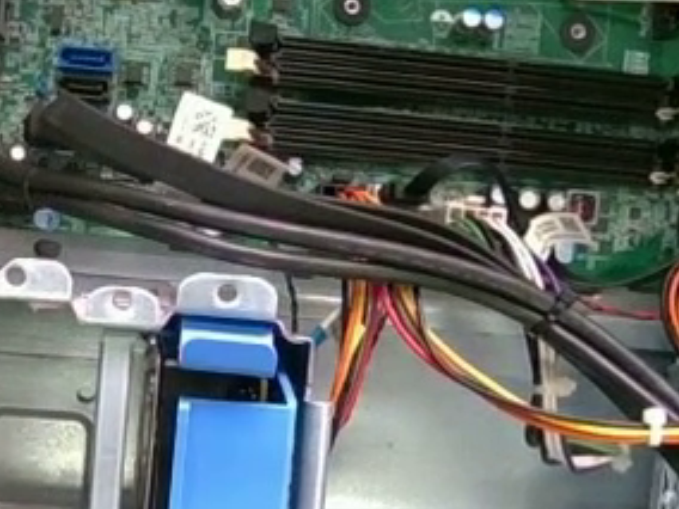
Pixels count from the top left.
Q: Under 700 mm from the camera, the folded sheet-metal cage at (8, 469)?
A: yes
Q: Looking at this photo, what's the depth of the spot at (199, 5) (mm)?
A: The range from the camera to the spot at (199, 5) is 304 mm.
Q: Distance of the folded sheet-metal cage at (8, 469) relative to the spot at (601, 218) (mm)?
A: The actual distance between the spot at (601, 218) and the folded sheet-metal cage at (8, 469) is close to 214 mm.
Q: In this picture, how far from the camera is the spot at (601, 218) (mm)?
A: The camera depth at the spot at (601, 218) is 327 mm.
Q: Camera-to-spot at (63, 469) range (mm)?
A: The depth of the spot at (63, 469) is 304 mm.
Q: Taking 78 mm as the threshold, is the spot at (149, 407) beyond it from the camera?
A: yes
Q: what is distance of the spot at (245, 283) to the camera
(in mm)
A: The z-distance from the camera to the spot at (245, 283) is 163 mm.
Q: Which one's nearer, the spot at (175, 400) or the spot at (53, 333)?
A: Looking at the spot at (175, 400) and the spot at (53, 333), the camera sits closer to the spot at (175, 400).
